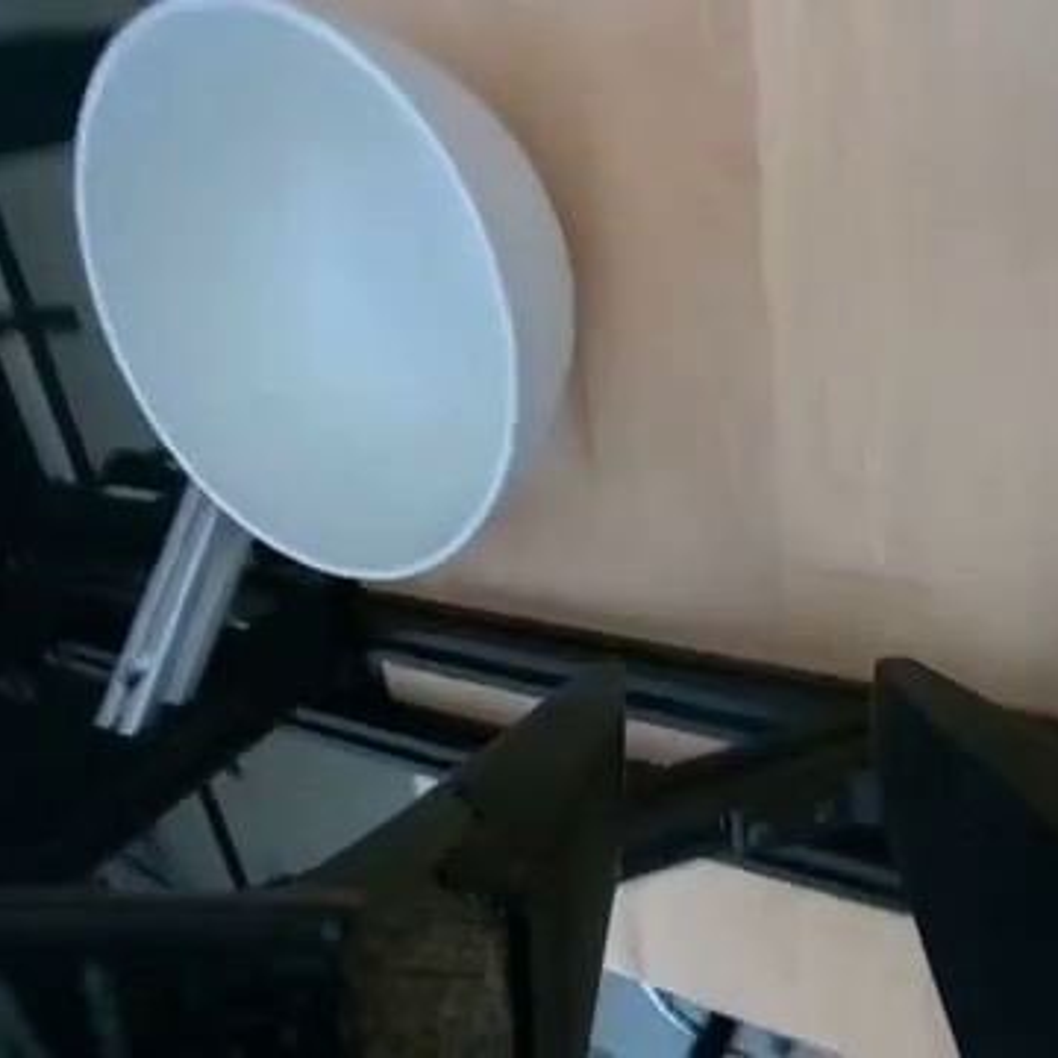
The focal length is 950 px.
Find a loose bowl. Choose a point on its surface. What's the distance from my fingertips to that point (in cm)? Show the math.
Where the fingertips would meet: at (746, 694), depth: about 10.9 cm
Loose bowl: at (312, 307), depth: about 31.5 cm
Ahead = object depth - fingertip depth = 31.5 - 10.9 = 20.6 cm
Right of the fingertips: about -12.5 cm
Down from the fingertips: about -9.4 cm
Total distance = sqrt(ahead^2 + right^2 + down^2) = sqrt(20.6^2 + (-12.5)^2 + (-9.4)^2) = 25.9 cm
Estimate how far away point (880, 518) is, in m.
0.28
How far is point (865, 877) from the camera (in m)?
0.30
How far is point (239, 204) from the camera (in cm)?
29.3
